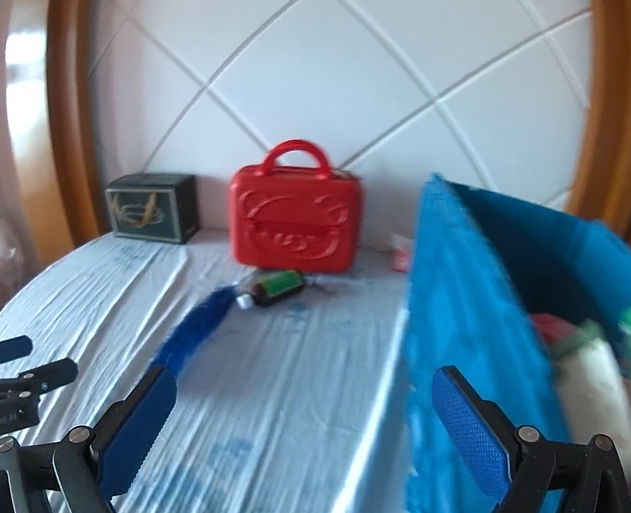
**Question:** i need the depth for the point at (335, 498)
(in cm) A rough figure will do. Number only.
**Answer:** 30

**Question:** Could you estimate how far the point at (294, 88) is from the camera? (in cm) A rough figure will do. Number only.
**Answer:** 67

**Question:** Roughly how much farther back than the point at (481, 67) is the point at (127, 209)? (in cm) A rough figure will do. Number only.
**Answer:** 20

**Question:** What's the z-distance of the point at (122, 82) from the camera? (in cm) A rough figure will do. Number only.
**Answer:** 69

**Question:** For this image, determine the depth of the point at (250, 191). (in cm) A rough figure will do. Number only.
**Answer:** 61

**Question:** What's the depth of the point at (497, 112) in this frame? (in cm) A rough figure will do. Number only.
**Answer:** 61

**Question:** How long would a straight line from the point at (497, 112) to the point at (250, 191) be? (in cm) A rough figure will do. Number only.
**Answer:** 62

